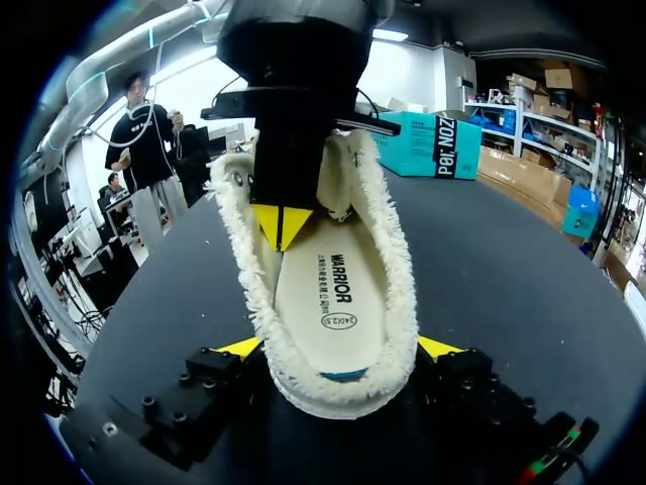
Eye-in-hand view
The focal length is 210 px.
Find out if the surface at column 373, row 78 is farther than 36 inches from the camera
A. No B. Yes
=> B
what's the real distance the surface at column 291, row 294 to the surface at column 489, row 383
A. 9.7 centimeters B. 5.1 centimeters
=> A
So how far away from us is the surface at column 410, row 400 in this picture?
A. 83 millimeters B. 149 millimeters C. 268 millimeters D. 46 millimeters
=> A
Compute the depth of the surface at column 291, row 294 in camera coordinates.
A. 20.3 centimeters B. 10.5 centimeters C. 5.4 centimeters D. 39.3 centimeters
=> B
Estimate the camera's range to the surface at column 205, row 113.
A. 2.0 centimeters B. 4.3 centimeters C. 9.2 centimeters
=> C
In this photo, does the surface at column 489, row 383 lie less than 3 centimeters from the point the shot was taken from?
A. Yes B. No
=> B
